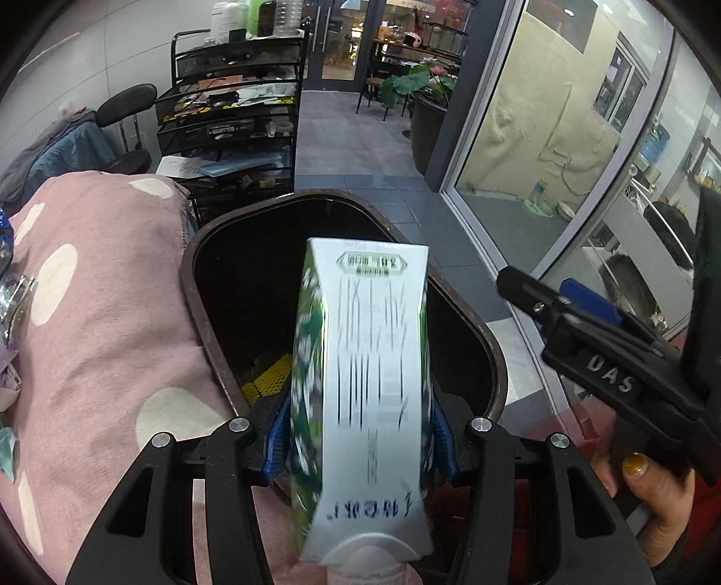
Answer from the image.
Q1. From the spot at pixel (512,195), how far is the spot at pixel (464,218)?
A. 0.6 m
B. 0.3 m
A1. A

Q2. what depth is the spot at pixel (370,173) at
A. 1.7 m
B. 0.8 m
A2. A

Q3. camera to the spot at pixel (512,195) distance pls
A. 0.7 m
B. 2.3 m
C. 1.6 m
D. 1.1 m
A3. C

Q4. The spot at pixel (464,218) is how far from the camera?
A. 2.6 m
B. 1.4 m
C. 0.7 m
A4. B

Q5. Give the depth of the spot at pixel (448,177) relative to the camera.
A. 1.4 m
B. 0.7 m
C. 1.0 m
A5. A

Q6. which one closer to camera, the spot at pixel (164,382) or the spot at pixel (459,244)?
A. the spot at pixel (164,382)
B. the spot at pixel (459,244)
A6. A

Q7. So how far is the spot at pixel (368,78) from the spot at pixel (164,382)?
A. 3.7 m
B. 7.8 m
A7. A

